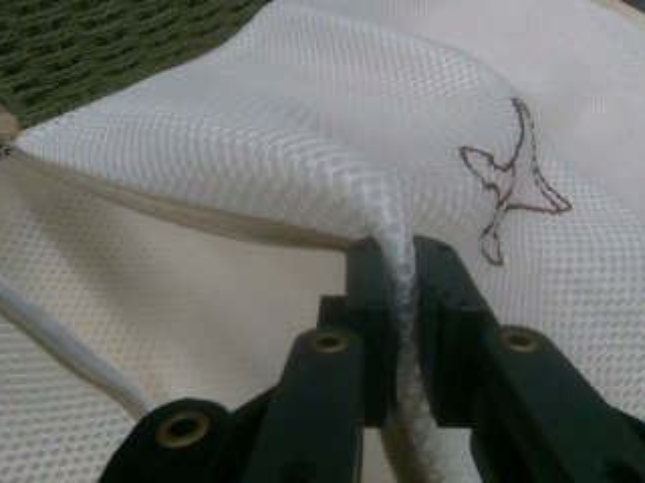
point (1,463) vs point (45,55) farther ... Point (45,55)
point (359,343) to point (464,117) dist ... 16 cm
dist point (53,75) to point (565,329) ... 27 cm
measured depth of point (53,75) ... 23 cm
